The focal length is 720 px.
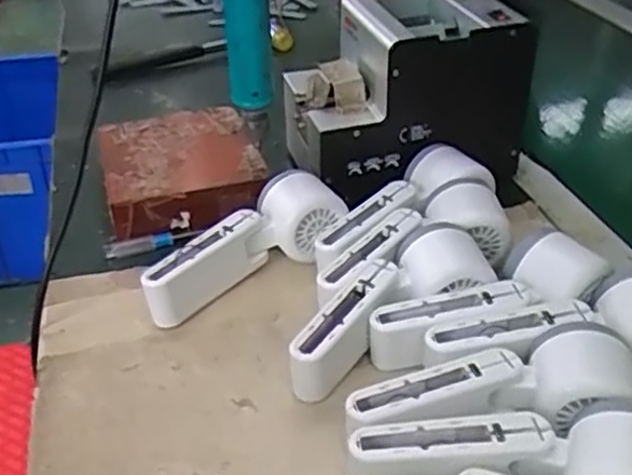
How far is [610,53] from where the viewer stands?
150.8 cm

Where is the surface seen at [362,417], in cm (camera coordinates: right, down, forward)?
(2.5, 9.6, 38.2)

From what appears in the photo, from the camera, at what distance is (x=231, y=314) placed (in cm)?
50.7

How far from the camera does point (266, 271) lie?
1.780ft

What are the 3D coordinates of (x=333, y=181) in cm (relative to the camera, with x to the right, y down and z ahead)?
(1.5, -4.6, 59.2)

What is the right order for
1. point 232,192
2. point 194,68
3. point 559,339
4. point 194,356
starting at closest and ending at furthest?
point 559,339 → point 194,356 → point 232,192 → point 194,68

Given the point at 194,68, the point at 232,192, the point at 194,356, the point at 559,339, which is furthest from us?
the point at 194,68

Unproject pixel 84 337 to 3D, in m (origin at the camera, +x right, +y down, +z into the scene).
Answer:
(-0.160, 0.069, 0.495)

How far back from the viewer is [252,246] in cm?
52.9

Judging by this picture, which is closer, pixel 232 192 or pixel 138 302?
pixel 138 302

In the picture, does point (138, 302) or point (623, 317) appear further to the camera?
point (138, 302)

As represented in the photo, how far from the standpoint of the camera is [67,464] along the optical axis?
40.3cm

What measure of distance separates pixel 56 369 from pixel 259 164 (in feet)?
0.769

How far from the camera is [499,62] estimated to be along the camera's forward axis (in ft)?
1.872

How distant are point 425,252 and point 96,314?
0.776ft

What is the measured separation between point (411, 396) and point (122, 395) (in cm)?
18.2

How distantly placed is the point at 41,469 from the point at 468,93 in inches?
16.18

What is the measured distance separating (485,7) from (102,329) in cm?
39.2

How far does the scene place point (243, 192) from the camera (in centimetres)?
57.5

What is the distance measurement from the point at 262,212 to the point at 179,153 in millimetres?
121

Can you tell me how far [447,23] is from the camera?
0.605 metres

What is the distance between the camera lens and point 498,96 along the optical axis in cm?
58.9
